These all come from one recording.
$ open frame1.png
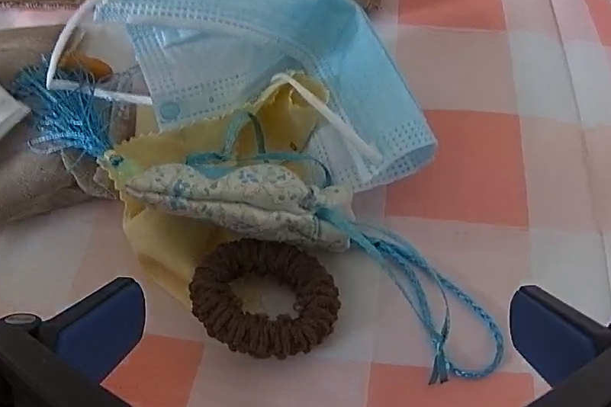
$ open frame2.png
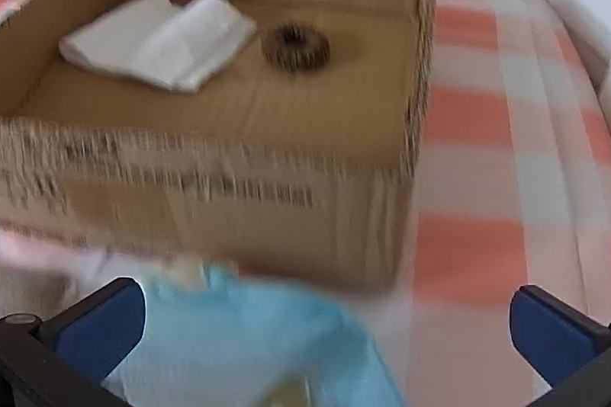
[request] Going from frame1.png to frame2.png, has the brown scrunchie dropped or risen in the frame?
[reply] Risen.
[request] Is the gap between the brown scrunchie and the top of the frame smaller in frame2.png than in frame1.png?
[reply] Yes.
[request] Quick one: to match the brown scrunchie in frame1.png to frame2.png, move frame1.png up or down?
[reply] Up.
